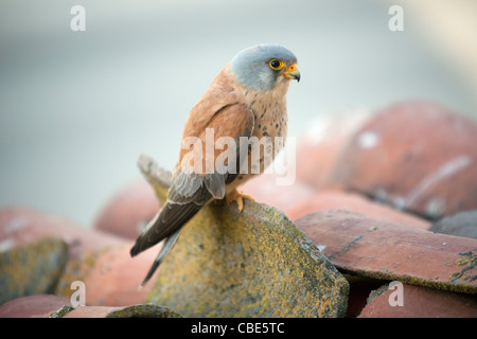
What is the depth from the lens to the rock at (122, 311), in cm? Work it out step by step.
Edges: (64, 314), (179, 314)
True size across the line of sight ~ 9.1 cm
Size in pixels = 179 - 64 = 115 px
Focal length ~ 1770 px
Depth = focal length * true size / size in pixels = 1770 * 9.1 / 115 = 140.1 cm
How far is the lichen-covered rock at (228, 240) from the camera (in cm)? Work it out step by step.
Edges: (139, 158), (343, 314)
True size across the line of sight ~ 21.6 cm
Size in pixels = sqrt((343 - 139)**2 + (314 - 158)**2) = 257 px
Depth = focal length * true size / size in pixels = 1770 * 21.6 / 257 = 148.8 cm
